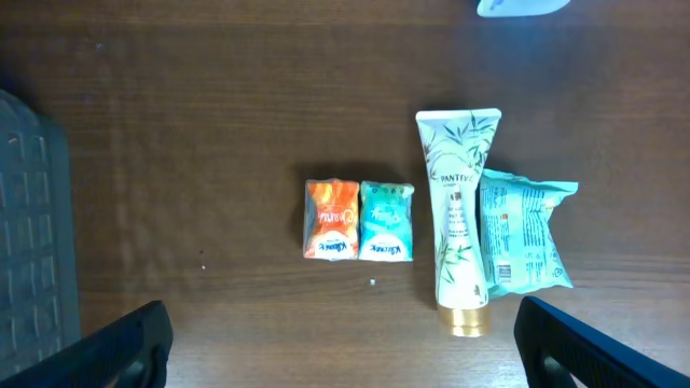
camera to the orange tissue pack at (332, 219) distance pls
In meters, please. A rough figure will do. From where the picture was taken, the orange tissue pack at (332, 219) is about 0.33 m away.
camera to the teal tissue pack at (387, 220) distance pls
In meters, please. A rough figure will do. From where the picture was taken, the teal tissue pack at (387, 220) is about 0.32 m away.
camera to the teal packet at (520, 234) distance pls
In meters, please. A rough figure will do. From where the picture was taken, the teal packet at (520, 234) is about 0.33 m away.
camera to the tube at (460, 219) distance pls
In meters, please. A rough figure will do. From where the picture was taken, the tube at (460, 219) is about 0.31 m away.
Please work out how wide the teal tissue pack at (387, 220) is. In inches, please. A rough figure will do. To grasp the teal tissue pack at (387, 220), the gripper must open about 2 in.
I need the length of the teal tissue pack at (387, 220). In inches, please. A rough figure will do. In the real world, the longest dimension of the teal tissue pack at (387, 220) is about 3 in.
